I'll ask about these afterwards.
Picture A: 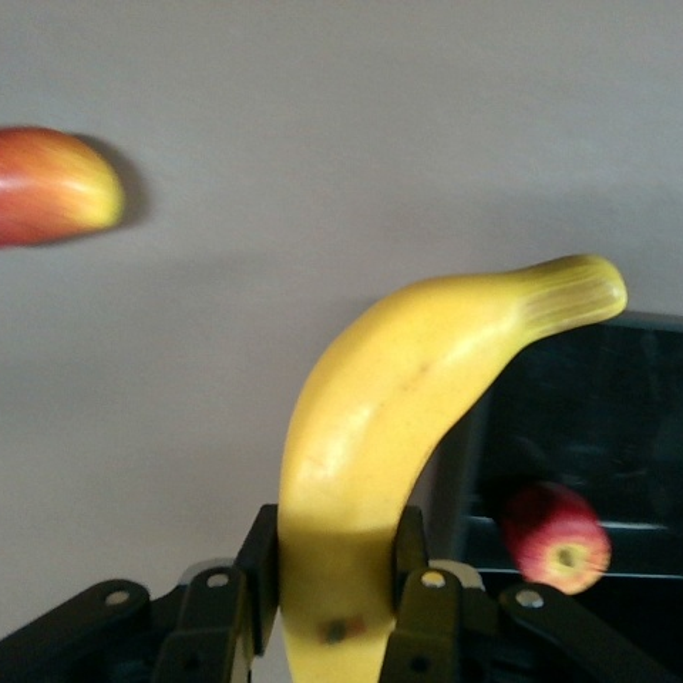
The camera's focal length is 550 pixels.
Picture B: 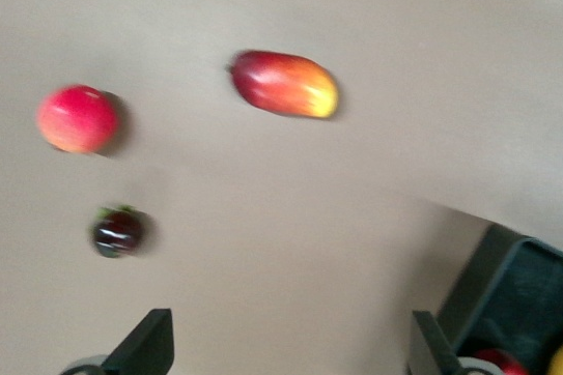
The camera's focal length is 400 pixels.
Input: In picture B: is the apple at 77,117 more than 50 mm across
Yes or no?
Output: yes
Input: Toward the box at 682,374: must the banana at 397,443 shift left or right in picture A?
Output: right
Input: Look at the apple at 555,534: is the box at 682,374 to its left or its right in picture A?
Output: right
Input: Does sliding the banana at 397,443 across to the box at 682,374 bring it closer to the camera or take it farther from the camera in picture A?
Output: farther
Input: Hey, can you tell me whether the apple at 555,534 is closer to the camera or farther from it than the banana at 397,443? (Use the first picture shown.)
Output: farther
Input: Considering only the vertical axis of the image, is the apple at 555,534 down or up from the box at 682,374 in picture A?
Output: down
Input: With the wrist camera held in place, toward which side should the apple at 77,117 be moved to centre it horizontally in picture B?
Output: right
